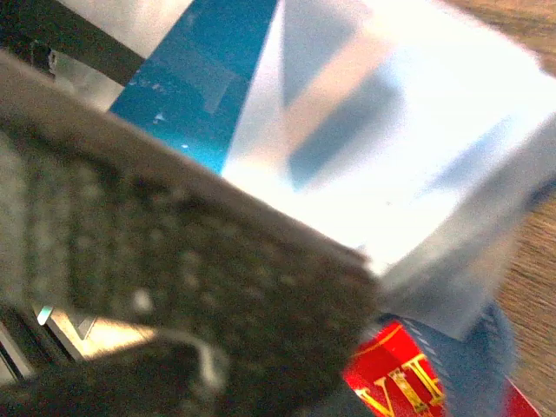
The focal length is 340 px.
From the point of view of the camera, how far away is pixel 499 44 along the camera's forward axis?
0.08m

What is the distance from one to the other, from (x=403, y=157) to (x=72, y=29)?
0.09 metres

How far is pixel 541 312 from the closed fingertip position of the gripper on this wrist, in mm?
62

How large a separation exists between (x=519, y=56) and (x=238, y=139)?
67 millimetres

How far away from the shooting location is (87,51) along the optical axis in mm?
95

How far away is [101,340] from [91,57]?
132 mm

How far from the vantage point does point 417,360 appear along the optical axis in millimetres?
87

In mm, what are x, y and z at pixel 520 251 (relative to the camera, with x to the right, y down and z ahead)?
(56, 10, 77)

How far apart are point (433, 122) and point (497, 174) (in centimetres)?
1.7

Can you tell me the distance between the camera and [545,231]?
74mm

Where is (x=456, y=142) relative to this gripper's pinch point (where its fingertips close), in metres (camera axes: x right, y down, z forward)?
(0.036, -0.048, -0.025)

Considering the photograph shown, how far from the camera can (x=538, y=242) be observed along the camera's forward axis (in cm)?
7.5

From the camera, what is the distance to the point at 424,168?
7.2 centimetres

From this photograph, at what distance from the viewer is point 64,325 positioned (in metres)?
0.18

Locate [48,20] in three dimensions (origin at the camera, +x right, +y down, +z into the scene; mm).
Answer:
(-61, -50, 90)

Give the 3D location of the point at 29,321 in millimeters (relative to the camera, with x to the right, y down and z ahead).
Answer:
(-156, 71, 212)

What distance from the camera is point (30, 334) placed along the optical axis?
21.0 cm

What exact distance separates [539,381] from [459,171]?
5.2 centimetres

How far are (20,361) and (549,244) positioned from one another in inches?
10.71

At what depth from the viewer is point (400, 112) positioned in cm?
7.4
